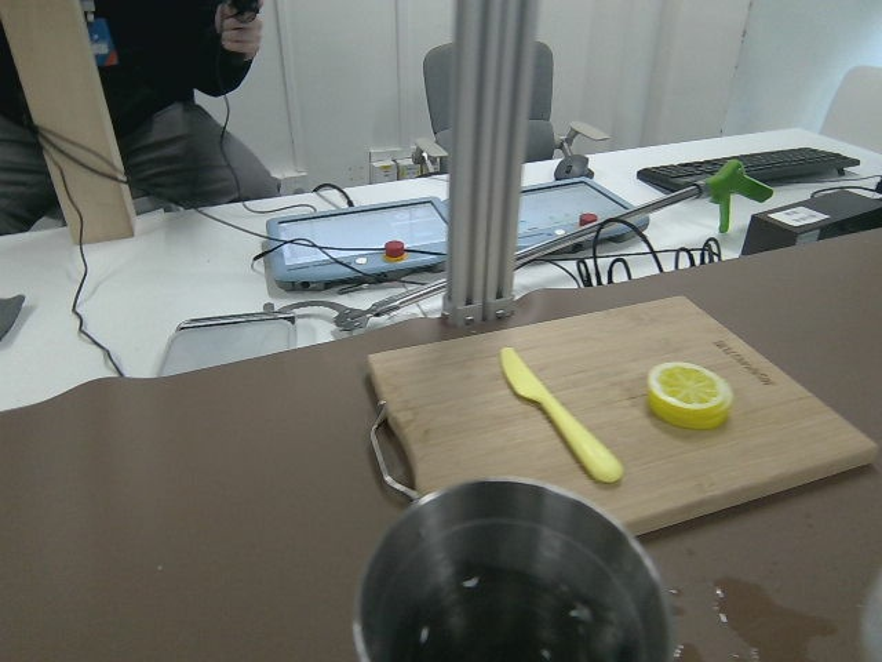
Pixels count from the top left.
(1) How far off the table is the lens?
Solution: 0.34m.
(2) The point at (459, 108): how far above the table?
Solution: 0.21m.
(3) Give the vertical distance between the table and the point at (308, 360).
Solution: 0.00m.
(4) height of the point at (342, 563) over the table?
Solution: 0.00m.
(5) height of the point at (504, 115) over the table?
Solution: 0.20m.
